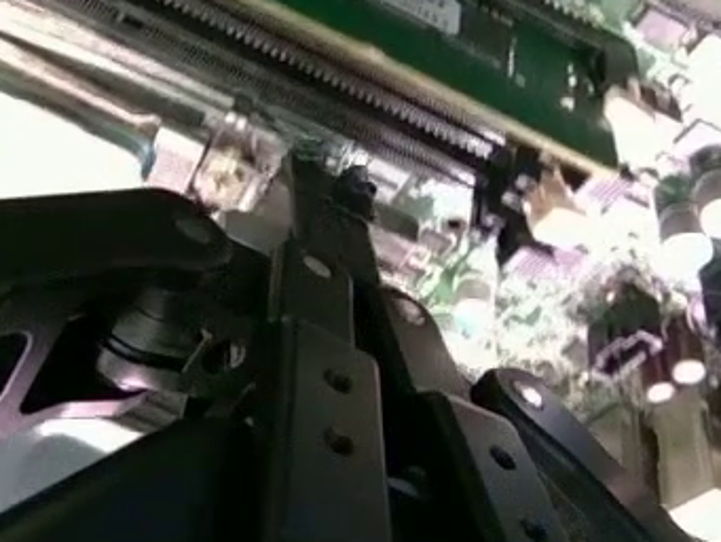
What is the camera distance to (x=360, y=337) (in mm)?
122

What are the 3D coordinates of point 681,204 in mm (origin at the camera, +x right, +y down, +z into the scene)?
(56, -12, 156)

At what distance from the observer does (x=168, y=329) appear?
112 mm

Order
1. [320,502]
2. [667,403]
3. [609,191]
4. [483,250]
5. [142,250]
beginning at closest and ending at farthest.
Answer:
[320,502] < [142,250] < [609,191] < [483,250] < [667,403]

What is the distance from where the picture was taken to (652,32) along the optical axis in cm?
13.3

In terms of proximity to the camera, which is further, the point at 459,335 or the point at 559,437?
the point at 459,335

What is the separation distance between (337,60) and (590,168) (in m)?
0.047

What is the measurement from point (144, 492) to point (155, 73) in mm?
96

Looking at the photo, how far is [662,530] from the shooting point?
0.352 feet

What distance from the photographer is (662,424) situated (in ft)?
0.630

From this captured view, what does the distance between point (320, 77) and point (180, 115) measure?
0.029m

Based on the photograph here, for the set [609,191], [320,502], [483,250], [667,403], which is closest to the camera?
[320,502]

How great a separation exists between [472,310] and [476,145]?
36 millimetres

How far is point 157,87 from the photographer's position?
0.151 m

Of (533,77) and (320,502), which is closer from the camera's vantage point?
(320,502)

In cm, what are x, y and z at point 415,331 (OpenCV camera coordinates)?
(0.8, 0.9, 12.6)

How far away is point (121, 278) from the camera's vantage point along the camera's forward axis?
100 mm

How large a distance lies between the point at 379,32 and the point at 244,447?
0.056m

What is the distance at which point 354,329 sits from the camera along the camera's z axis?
0.122 metres

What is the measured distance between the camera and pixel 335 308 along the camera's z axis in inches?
4.53

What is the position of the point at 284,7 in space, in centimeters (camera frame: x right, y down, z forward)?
(-0.9, -3.2, 10.2)

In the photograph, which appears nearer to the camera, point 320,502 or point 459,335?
point 320,502
